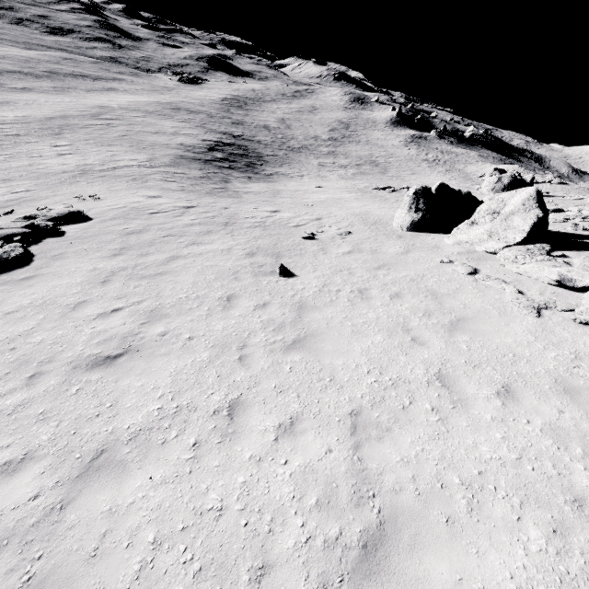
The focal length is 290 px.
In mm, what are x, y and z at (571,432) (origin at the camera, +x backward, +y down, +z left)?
(-4887, 2283, -4589)

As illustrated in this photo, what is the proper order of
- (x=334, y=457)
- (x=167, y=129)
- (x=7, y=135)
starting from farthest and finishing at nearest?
(x=167, y=129), (x=7, y=135), (x=334, y=457)

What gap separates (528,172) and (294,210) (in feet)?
175

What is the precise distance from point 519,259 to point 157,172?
25.6m

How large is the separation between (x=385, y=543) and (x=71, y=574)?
12.2ft

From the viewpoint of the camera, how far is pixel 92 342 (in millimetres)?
6980

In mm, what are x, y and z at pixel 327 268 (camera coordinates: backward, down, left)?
(-11336, -1010, -1258)

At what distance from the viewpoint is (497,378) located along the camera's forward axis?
6.02 m

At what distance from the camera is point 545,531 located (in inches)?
146

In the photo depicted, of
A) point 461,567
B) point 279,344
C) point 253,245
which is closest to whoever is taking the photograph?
point 461,567

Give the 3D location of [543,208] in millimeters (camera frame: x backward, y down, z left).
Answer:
(-12516, -3657, -10580)

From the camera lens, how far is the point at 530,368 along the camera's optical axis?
6234mm

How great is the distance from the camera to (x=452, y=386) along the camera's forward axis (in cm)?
588

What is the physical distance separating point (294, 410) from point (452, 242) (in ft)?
39.2

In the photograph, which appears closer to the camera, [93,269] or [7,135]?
[93,269]

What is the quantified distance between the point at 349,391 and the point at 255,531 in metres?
2.80

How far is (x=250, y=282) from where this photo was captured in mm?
9930

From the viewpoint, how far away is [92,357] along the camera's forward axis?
6547mm

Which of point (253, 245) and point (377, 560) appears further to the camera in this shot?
point (253, 245)

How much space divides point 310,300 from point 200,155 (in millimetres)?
31001

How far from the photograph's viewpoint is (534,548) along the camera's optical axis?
3.55 m

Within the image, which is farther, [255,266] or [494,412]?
[255,266]

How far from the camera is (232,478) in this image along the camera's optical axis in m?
4.35
